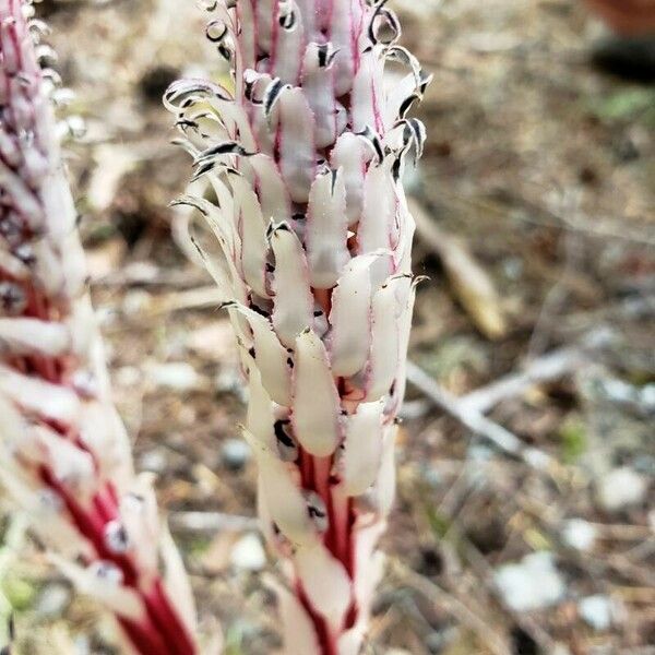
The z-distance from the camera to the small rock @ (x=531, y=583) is 20.3 in.
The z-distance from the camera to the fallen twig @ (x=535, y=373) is 23.1 in.
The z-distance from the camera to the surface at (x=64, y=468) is 16.1 in.
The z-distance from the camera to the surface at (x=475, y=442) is 22.3 in.
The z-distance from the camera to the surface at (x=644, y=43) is 30.3 in.
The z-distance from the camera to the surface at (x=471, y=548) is 20.9 in.
